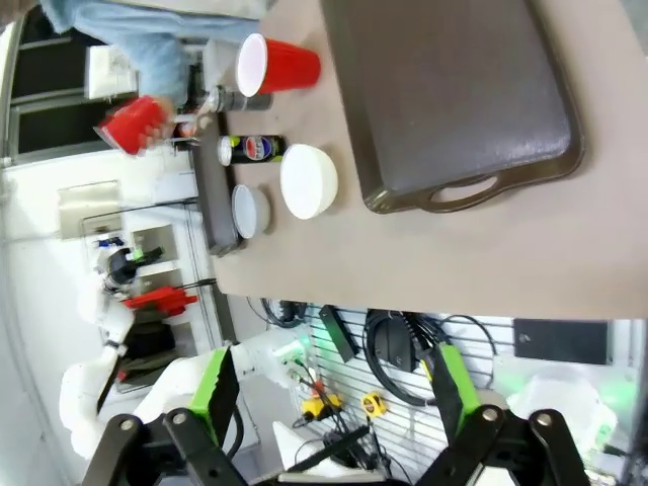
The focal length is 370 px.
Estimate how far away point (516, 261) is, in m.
0.332
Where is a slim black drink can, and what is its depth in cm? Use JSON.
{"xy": [246, 149], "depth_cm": 59.9}
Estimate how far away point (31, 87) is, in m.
2.557
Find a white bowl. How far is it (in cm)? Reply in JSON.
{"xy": [309, 174], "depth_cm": 53.4}
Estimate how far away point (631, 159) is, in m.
0.217
